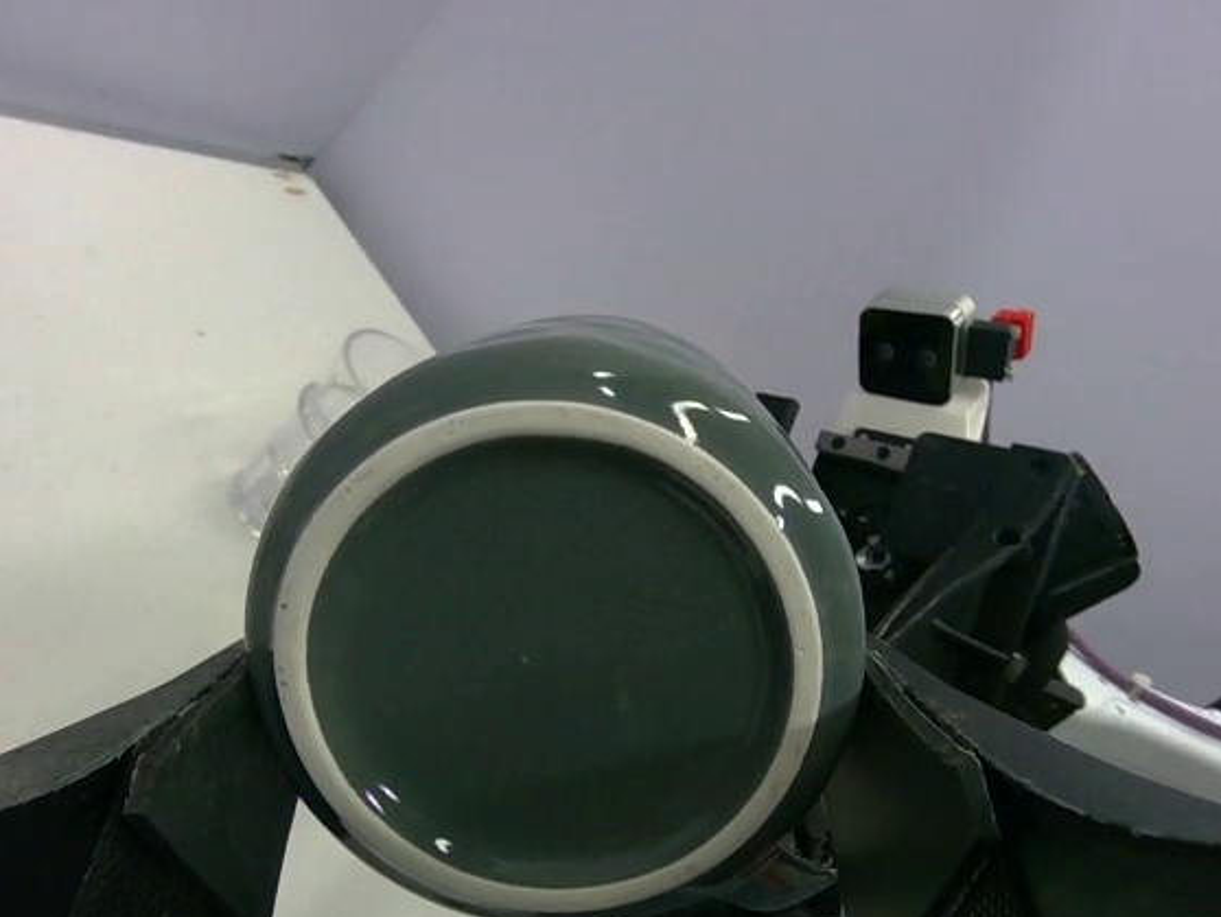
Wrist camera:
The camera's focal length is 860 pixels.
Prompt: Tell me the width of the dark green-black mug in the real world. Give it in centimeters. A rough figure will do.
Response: 8 cm

